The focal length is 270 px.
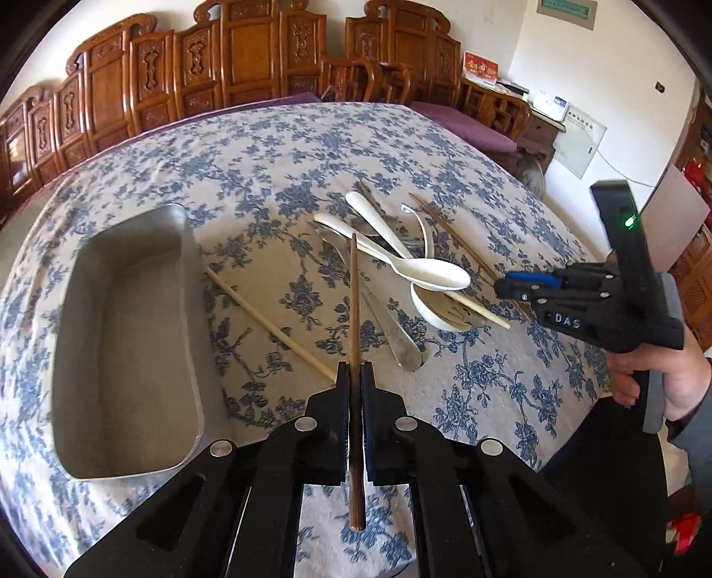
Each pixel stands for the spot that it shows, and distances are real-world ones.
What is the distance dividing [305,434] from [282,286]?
0.16 m

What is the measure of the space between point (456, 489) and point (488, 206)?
0.38 metres

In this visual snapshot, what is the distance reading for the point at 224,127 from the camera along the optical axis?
0.44 m

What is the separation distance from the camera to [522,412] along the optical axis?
175mm

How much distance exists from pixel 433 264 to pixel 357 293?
7.4 centimetres

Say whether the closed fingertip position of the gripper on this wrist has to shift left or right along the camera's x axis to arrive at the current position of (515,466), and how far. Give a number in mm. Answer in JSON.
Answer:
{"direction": "right", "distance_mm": 40}

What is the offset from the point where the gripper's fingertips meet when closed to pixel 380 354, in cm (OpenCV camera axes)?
(1.8, 0.2, 6.4)

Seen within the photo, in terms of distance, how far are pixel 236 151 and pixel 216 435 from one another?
415 mm

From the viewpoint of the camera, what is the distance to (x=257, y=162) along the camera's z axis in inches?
13.22

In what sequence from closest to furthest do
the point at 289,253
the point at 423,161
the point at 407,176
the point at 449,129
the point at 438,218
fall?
the point at 289,253 < the point at 438,218 < the point at 407,176 < the point at 423,161 < the point at 449,129

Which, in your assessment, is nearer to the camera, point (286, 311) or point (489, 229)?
point (286, 311)

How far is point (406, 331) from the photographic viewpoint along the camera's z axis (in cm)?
20.8

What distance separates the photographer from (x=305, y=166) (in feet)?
1.12

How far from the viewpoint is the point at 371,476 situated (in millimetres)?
62

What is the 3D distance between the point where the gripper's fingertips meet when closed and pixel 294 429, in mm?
63

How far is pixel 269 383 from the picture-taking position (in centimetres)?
17.1

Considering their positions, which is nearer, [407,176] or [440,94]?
[407,176]

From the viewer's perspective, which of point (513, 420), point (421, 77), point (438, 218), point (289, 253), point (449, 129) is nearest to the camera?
point (513, 420)

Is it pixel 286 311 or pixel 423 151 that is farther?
pixel 423 151

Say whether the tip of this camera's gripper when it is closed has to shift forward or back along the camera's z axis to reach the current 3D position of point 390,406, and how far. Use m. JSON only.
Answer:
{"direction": "back", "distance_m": 0.048}

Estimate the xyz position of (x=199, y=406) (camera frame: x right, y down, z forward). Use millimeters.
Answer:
(-73, 48, 107)

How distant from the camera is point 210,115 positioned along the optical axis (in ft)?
2.70

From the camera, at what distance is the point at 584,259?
317 millimetres

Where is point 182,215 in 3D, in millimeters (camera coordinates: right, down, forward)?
(-145, -73, 188)

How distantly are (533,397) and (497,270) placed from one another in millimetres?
140

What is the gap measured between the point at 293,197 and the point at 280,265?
0.11 m

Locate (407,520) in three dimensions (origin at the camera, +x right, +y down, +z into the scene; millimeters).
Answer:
(32, 134, 126)
